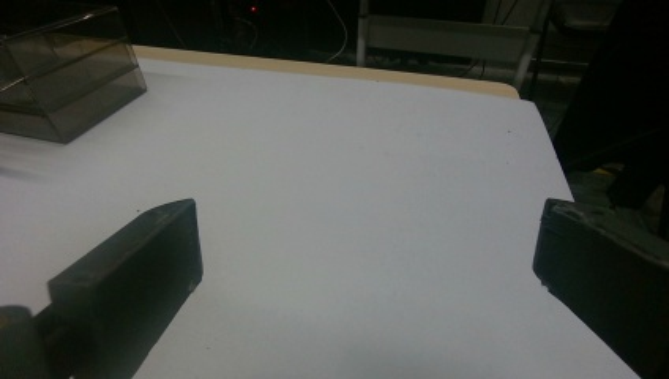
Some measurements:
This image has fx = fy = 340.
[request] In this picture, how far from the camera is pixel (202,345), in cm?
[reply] around 20.0 centimeters
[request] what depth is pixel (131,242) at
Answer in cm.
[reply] around 6.9 centimeters
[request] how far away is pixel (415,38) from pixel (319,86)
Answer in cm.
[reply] around 120.7 centimeters
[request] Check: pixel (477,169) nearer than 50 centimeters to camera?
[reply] yep
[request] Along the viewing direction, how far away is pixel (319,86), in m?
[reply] around 0.457 meters
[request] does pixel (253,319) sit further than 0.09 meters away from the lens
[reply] yep
